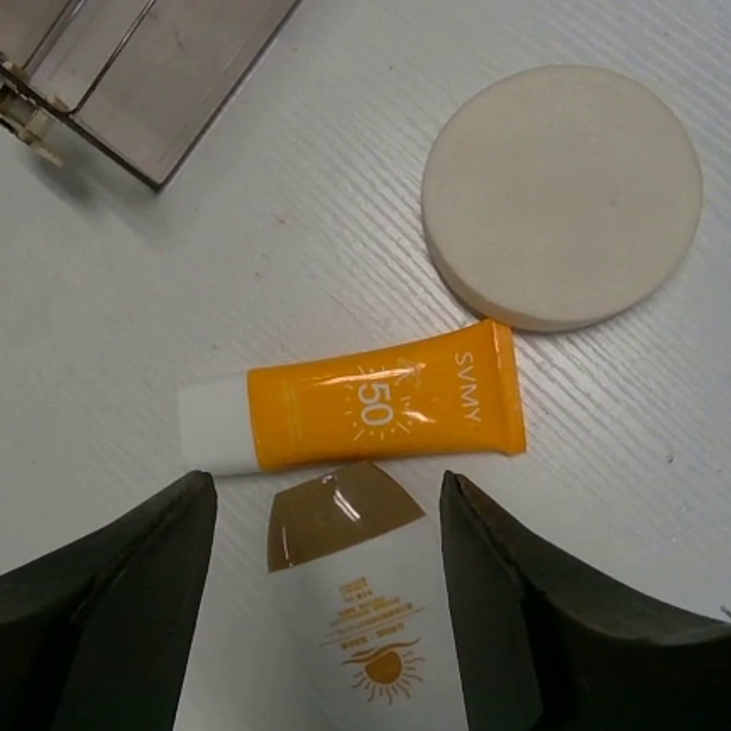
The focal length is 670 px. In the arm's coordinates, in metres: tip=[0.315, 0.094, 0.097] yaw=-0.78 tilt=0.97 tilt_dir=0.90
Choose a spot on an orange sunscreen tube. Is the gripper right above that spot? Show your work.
Orange sunscreen tube: at (434, 396)
Where the gripper would land: (368, 483)
Offset right in the image ≈ 0.021 m
Offset up in the image ≈ 0.028 m
Image right, in the arm's axes = (cos(yaw), sin(yaw)) = (cos(-0.78), sin(-0.78)) = (0.711, -0.703)
Image up, in the arm's axes = (-sin(yaw), cos(yaw)) = (0.703, 0.711)
Move = offset right × image right + offset up × image up = 0.021 × (0.711, -0.703) + 0.028 × (0.703, 0.711) = (0.035, 0.005) m
New position = tip + move = (0.315, 0.094) + (0.035, 0.005) = (0.350, 0.099) m
Distance to move = √(0.035² + 0.005²) = 0.035 m
Lined up (within 0.02 m)? 0.035 ≥ 0.02, so no
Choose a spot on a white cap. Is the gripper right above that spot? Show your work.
White cap: at (215, 415)
Where the gripper would land: (368, 483)
Offset right in the image ≈ -0.051 m
Offset up in the image ≈ 0.022 m
Image right, in the arm's axes = (cos(yaw), sin(yaw)) = (cos(-0.78), sin(-0.78)) = (0.711, -0.703)
Image up, in the arm's axes = (-sin(yaw), cos(yaw)) = (0.703, 0.711)
Move = offset right × image right + offset up × image up = -0.051 × (0.711, -0.703) + 0.022 × (0.703, 0.711) = (-0.021, 0.051) m
New position = tip + move = (0.315, 0.094) + (-0.021, 0.051) = (0.294, 0.145) m
Distance to move = √((-0.021)² + 0.051²) = 0.055 m
Lined up (within 0.02 m)? 0.055 ≥ 0.02, so no
